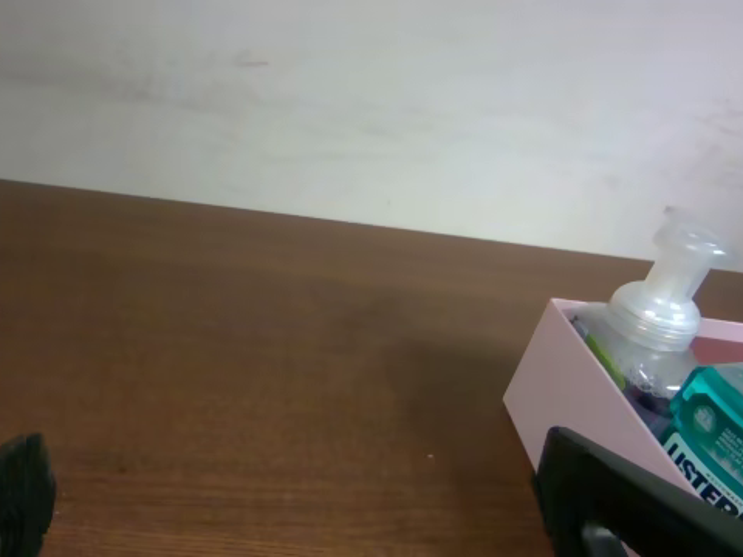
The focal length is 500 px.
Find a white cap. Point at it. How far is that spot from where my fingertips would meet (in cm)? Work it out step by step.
Where the fingertips would meet: at (295, 457), depth: about 9.5 cm
White cap: at (655, 316), depth: about 26.4 cm
Ahead = object depth - fingertip depth = 26.4 - 9.5 = 16.9 cm
Right of the fingertips: about 19.0 cm
Down from the fingertips: about -1.4 cm
Straight-line distance = sqrt(ahead^2 + right^2 + down^2) = sqrt(16.9^2 + 19.0^2 + (-1.4)^2) = 25.5 cm
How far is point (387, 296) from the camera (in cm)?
49.2
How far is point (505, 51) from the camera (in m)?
0.538
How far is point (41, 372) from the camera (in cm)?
34.2
